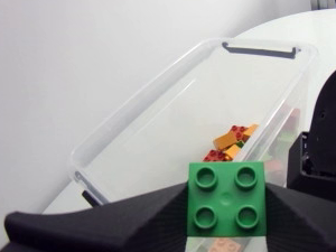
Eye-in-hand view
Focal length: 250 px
[request] Camera-to-point at (37, 6) range? Answer in cm.
[reply] Around 41.3 centimetres.
[request] Between the point at (247, 58) and the green four-stud plastic brick at (228, 198), which is at greater depth?
[reply] the point at (247, 58)
[request] What depth would a depth sensor at the camera report for the point at (153, 187)? Answer in cm.
[reply] Depth: 35.4 centimetres.
[request] Quick check: how far is the point at (32, 108) from the green four-stud plastic brick at (228, 198)? Answer in cm.
[reply] Just about 47.8 centimetres.
[request] Tell me how far into the scene the point at (327, 160) sits, measured from the camera. Answer in cm.
[reply] Around 12.7 centimetres.
[request] What's the depth of the point at (43, 47) in this frame? Answer in cm.
[reply] I'd estimate 44.7 centimetres.
[request] Tell me how far it is between the point at (101, 184) and the point at (153, 187). Answer in cm.
[reply] I get 8.3 centimetres.
